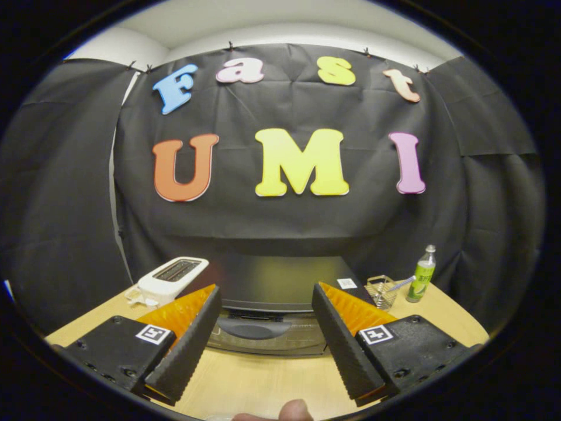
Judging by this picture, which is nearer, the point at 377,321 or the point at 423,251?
the point at 377,321

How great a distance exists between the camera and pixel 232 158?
27.60 inches

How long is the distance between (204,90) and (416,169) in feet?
3.431

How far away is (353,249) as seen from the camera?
25.96 inches

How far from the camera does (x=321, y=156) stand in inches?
27.01

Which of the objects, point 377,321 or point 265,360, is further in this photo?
point 265,360

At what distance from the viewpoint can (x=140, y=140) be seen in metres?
0.706

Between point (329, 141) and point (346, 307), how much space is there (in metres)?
0.719

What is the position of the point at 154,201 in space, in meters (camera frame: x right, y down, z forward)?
(-0.545, -0.051, 0.703)

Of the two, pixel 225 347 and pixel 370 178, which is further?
pixel 370 178

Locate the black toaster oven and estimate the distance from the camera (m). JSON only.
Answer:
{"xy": [272, 280], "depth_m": 0.331}

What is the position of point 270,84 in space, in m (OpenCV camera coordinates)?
(-0.035, -0.672, 0.701)

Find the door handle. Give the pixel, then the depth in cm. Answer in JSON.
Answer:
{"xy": [253, 328], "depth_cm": 21.2}

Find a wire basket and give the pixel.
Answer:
(381, 291)

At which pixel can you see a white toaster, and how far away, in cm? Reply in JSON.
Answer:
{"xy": [170, 280], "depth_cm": 34.9}

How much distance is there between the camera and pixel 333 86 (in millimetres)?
688

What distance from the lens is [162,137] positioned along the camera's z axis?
0.725 meters

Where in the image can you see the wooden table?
(265, 379)

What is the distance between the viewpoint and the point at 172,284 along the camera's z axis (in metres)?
0.331

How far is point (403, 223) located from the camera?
0.649 m

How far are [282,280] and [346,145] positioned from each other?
2.035 feet

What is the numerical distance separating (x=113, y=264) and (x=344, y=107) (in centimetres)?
137.2
